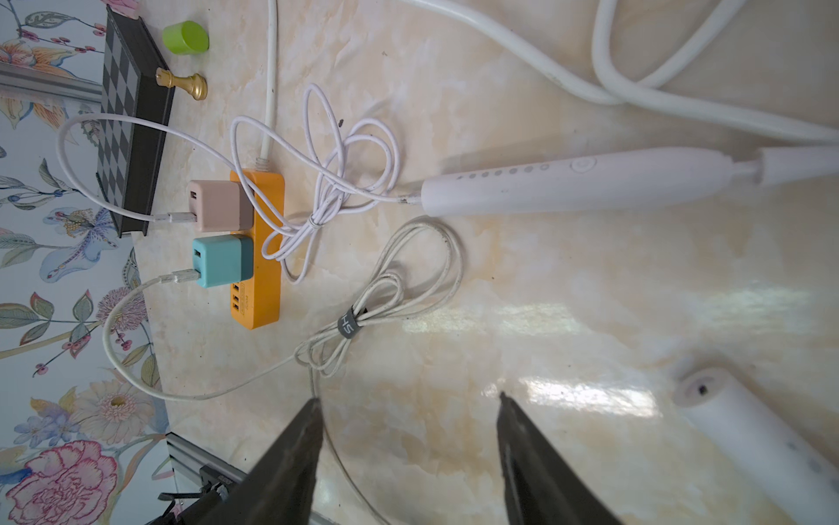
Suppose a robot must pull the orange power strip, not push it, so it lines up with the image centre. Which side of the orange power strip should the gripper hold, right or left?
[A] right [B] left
A
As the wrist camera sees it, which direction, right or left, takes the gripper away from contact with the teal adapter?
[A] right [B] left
A
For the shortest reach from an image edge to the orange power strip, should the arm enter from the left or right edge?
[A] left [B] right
A
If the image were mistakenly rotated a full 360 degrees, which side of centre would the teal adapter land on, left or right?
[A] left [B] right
A
